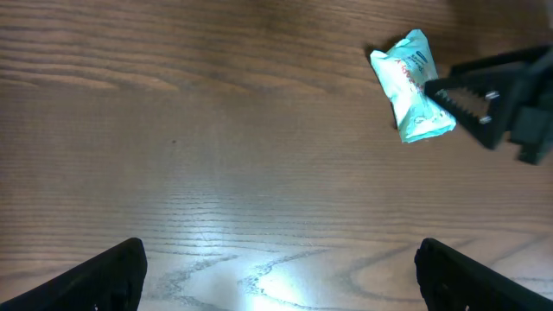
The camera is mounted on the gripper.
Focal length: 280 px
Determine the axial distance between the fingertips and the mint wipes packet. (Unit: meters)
0.243m

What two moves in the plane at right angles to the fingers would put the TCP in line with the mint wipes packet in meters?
right 0.135m / up 0.027m

